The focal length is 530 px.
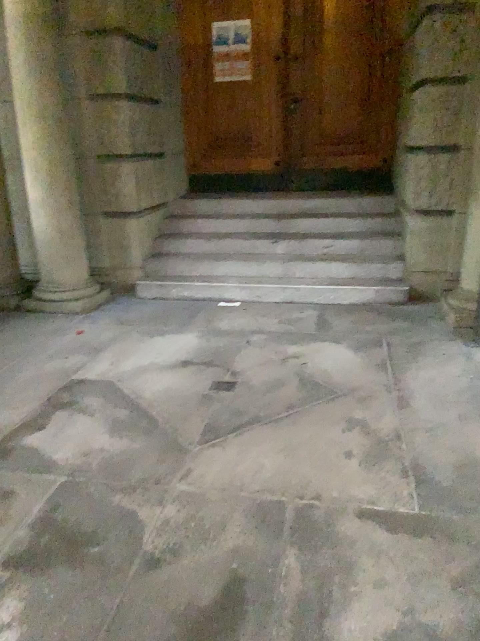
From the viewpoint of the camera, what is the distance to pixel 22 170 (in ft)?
14.3

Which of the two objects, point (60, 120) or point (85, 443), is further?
point (60, 120)

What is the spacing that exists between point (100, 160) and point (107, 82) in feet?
2.17

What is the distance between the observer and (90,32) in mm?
4543

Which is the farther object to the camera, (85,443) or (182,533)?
(85,443)

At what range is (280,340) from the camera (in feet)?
12.7

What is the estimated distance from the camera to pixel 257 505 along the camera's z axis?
2121 mm

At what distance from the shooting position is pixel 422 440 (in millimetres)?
2539

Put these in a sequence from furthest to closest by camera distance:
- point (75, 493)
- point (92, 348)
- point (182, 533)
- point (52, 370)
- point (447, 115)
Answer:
1. point (447, 115)
2. point (92, 348)
3. point (52, 370)
4. point (75, 493)
5. point (182, 533)

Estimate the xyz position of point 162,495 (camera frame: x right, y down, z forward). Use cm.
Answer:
(-32, 75, 219)

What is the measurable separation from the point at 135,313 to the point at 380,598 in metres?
3.30

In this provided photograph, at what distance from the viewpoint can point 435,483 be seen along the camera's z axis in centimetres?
221

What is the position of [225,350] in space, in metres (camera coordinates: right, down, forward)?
(-0.10, 0.26, 3.72)

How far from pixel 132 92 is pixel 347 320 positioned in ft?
9.13

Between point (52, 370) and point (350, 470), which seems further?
point (52, 370)

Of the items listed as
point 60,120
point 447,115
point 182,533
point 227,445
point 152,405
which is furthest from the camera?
point 60,120

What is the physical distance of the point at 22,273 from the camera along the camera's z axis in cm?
487

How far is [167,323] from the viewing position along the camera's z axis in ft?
14.1

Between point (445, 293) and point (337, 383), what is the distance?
1.79 metres

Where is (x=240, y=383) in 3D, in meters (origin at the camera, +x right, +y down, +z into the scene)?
(0.01, 0.42, 3.22)

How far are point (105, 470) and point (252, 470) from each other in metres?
0.66

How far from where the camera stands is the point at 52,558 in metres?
1.87

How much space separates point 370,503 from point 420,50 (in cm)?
381
